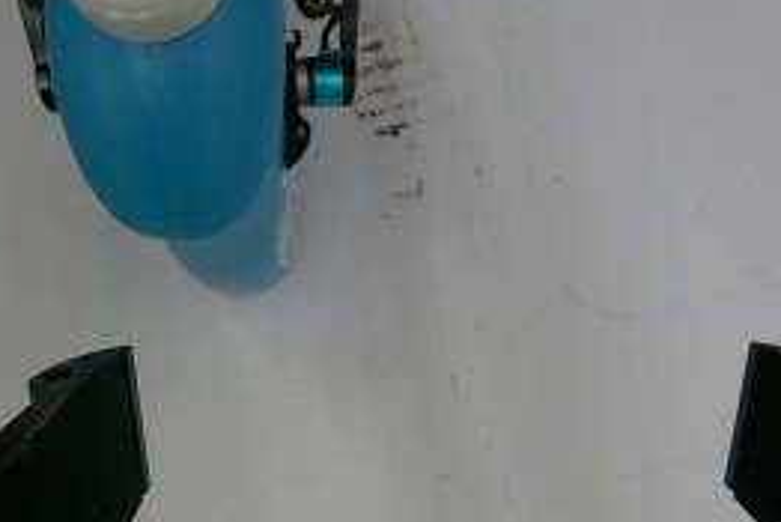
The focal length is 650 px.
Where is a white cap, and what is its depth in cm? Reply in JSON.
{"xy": [150, 7], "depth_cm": 12.3}
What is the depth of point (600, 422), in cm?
30.2
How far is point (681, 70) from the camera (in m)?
0.329
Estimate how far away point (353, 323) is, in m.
0.304
